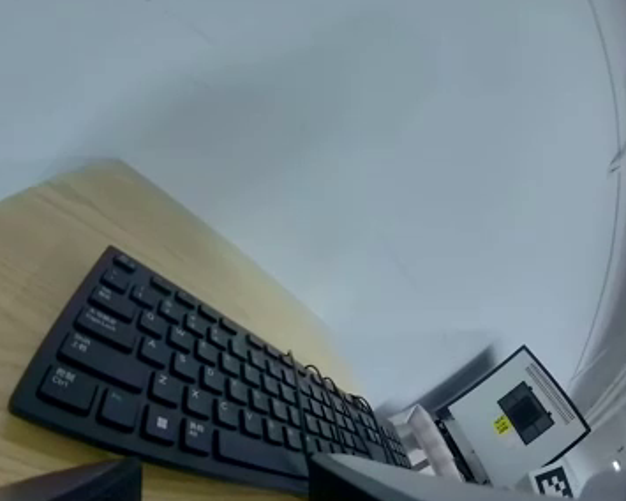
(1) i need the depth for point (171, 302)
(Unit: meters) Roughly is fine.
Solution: 0.15m.
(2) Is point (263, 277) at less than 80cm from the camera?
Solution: Yes.
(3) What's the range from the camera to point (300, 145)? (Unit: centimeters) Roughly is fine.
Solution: 48cm.
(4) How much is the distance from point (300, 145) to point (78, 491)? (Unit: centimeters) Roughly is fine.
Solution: 51cm.
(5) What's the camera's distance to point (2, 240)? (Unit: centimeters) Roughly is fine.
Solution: 9cm.
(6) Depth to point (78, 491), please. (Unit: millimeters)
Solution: 27mm.
